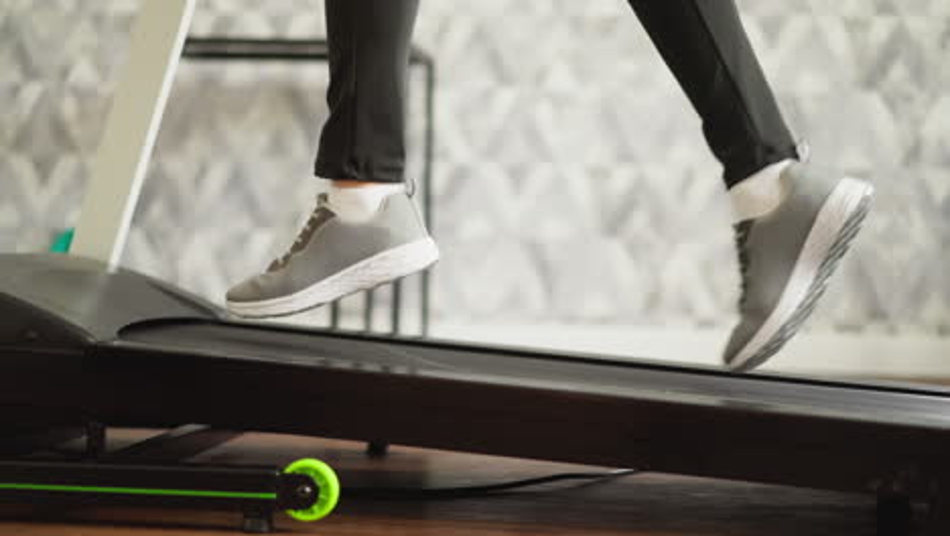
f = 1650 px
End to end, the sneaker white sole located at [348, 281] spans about 0.25 m.
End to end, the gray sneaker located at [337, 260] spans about 0.25 m.
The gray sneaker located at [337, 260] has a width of 0.12 m.
